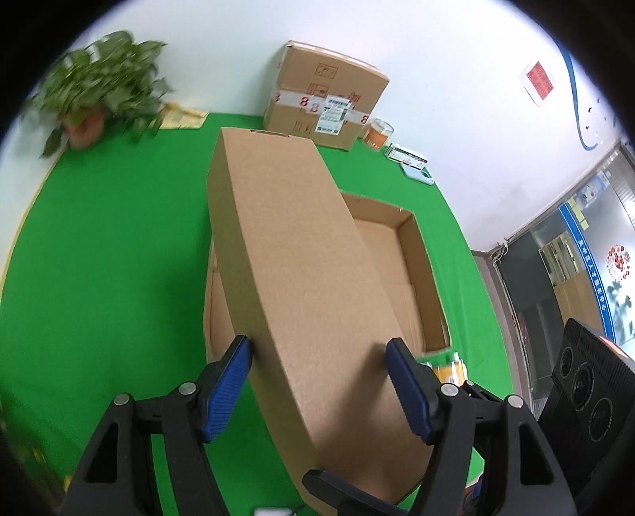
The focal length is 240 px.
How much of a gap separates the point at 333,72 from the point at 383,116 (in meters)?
0.313

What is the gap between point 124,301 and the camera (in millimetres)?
296

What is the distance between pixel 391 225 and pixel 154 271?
0.509m

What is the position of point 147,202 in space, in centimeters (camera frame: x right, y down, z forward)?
(-33.4, -14.0, 38.4)

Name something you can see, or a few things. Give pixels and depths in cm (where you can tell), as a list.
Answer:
- long closed carton (302,286)
- green bench (99,258)
- open tray box (417,254): 50.7 cm

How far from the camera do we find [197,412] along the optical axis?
0.198ft

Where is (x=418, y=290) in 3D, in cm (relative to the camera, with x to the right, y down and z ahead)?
(21.8, 3.7, 49.7)

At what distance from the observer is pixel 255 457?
0.889ft

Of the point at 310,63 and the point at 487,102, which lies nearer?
the point at 310,63

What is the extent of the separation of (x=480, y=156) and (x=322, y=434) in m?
1.306

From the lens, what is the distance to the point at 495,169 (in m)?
0.989

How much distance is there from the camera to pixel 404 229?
1.797 feet

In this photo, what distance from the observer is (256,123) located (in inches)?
24.10

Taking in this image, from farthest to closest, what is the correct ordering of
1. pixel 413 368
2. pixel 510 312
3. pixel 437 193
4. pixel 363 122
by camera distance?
1. pixel 510 312
2. pixel 437 193
3. pixel 363 122
4. pixel 413 368

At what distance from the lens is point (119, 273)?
310mm

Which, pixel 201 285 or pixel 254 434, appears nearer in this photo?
pixel 254 434

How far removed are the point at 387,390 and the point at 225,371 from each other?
0.071m

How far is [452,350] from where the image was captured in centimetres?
48.8
